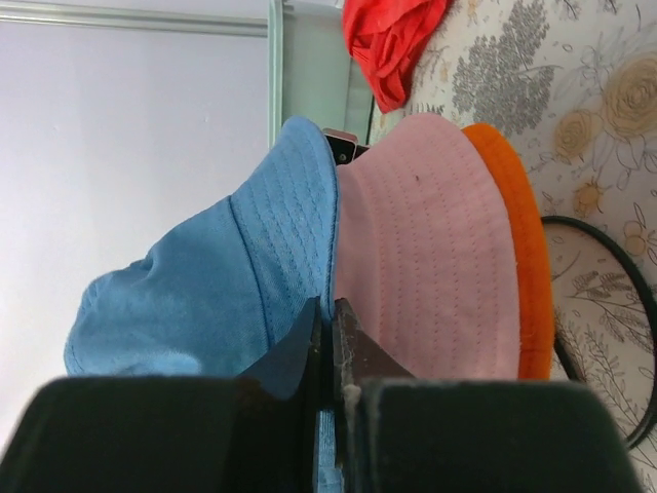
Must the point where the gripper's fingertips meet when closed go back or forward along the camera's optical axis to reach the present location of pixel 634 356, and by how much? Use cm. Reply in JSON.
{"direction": "forward", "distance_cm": 4.8}

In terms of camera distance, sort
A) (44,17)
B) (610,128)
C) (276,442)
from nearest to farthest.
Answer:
(276,442), (610,128), (44,17)

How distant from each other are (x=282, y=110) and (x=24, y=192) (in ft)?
2.197

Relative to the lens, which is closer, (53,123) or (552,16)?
(552,16)

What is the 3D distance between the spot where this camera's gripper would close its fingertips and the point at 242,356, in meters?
0.040

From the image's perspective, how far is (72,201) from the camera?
2.851ft

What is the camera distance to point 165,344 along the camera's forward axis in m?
0.156

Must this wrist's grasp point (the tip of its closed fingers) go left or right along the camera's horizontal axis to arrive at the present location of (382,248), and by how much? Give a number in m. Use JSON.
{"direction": "right", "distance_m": 0.020}

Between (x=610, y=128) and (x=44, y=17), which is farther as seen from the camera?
(x=44, y=17)

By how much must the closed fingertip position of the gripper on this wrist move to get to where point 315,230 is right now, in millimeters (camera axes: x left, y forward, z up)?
(5, 0, 26)

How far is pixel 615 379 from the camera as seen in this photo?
208mm

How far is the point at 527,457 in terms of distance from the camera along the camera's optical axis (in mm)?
30

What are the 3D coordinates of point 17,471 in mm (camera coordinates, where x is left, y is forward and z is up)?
(24, 30, -17)

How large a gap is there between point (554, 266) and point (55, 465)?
27.0 cm

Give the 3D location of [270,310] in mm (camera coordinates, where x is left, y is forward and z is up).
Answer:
(24, 156, -23)

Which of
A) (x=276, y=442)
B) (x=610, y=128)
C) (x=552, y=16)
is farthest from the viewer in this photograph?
(x=552, y=16)

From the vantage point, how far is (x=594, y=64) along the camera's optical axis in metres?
0.214

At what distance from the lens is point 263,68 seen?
0.895 metres

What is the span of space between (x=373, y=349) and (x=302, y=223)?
73 millimetres

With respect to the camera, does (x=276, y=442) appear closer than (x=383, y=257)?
Yes

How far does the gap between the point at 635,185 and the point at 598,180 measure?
0.022m

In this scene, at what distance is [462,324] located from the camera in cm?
14.6

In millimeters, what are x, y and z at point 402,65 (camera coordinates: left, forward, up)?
(-75, 426, 198)

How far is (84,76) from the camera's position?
32.73 inches

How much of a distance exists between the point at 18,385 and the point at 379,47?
1054 millimetres

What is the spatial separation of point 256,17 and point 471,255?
2.924 feet

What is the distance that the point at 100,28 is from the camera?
2.690 ft
